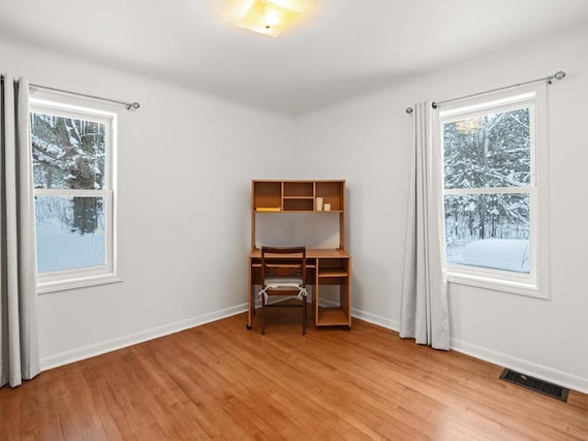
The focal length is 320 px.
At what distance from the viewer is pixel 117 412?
196 centimetres

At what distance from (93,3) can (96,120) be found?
1.13 m

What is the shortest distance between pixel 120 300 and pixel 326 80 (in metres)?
2.87

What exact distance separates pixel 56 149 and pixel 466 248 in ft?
12.2

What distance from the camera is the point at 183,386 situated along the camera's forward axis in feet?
7.42

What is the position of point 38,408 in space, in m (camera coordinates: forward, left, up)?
(1.97, 1.65, -1.21)

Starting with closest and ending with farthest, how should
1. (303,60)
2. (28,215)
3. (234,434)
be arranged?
(234,434) < (28,215) < (303,60)

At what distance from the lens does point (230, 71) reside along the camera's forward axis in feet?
9.48

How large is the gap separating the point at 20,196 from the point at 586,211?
4026 mm

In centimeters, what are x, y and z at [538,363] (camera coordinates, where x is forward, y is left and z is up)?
(249, -185, -108)

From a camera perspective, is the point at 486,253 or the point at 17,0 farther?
the point at 486,253

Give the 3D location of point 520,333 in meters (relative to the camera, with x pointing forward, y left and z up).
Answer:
(2.58, -1.78, -0.89)

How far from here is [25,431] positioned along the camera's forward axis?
5.77 ft

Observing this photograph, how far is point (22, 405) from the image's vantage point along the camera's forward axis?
199cm

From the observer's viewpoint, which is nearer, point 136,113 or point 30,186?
point 30,186

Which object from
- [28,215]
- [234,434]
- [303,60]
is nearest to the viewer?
[234,434]

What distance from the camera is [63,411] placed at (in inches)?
76.8

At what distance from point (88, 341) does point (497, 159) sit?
12.7ft

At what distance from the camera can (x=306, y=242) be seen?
4270 millimetres

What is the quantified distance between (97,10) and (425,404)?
10.8 feet

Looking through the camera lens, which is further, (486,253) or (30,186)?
(486,253)

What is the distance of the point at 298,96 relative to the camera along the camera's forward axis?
11.7 feet

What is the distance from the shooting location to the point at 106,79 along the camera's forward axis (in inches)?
107
